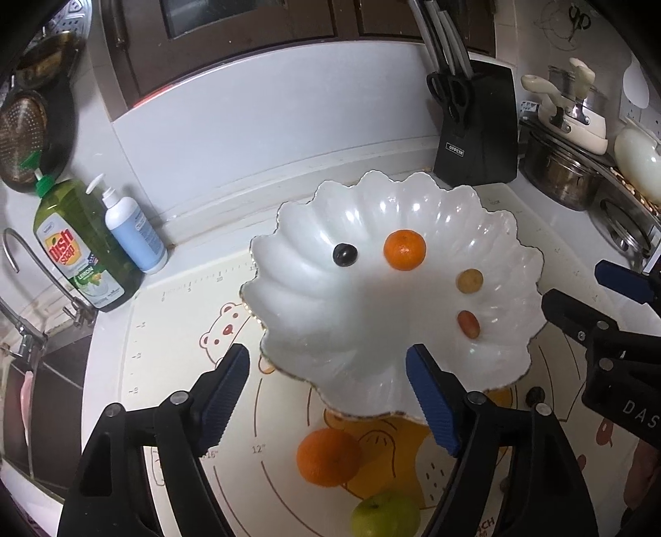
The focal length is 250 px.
which one is more distant the bowl near (487, 231) or pixel (500, 379)
=> I'd go with the bowl near (487, 231).
Measure how far pixel (383, 129) and the bowl near (487, 231) are from each other. Use centimeters.
=> It's about 25.5 cm.
Along the camera's optical axis, how much farther is pixel (345, 477) than pixel (219, 427)? Use centimeters.
=> Roughly 6.4 cm farther from the camera.
Depth of pixel (529, 298) from the viewer? Use centimeters.
=> It's about 17.3 cm away.
Let me know the depth of pixel (296, 356). Use centimeters.
=> Maybe 18.6 cm.
Estimate how far from the lens pixel (383, 129) is. Use centimeters.
=> Looks like 37.1 cm.
Along the viewing direction, how far away is pixel (321, 300)? Use centimeters.
=> The depth is 26.0 cm.
